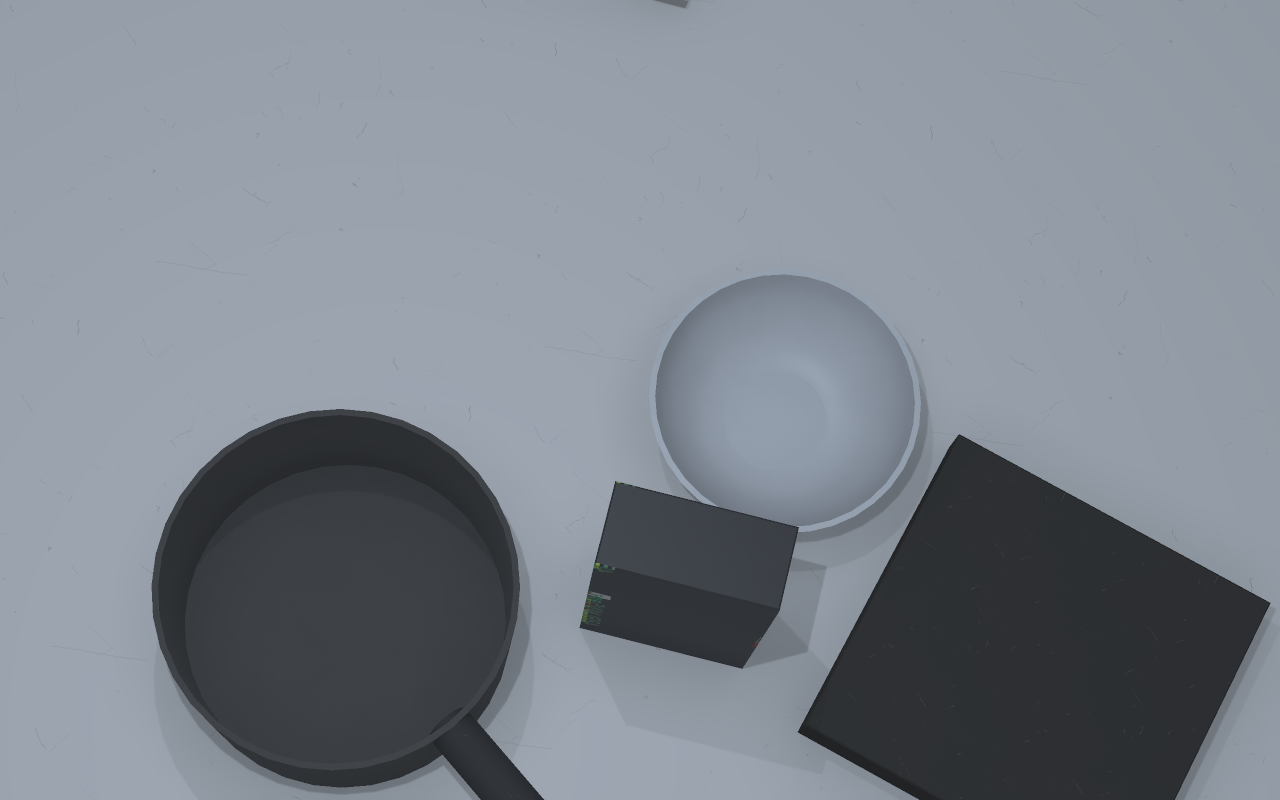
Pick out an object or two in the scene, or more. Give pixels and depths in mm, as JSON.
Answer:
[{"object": "pot", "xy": [342, 602], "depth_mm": 1295}, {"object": "box", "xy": [687, 575], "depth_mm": 1144}]

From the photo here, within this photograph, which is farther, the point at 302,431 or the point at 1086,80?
the point at 1086,80

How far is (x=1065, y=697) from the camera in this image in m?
1.278

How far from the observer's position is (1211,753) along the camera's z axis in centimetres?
130.7

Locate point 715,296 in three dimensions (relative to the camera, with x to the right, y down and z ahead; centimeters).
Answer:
(3.8, -5.2, 130.7)

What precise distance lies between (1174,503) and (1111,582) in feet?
0.232

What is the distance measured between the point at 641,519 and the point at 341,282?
27.2 cm

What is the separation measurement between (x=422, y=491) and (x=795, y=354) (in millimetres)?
204

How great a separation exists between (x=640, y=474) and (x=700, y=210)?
0.146m

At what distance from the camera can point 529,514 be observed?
1.316 m

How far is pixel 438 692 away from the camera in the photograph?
4.221 feet

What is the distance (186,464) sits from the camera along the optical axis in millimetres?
1312

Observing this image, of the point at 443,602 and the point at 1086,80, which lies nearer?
the point at 443,602

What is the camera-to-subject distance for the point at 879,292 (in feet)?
4.455

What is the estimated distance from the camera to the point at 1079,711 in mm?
1277

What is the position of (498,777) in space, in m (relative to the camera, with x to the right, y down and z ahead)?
(-0.064, 0.172, 1.182)

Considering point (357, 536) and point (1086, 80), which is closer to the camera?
point (357, 536)

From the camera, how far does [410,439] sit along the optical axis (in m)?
1.242
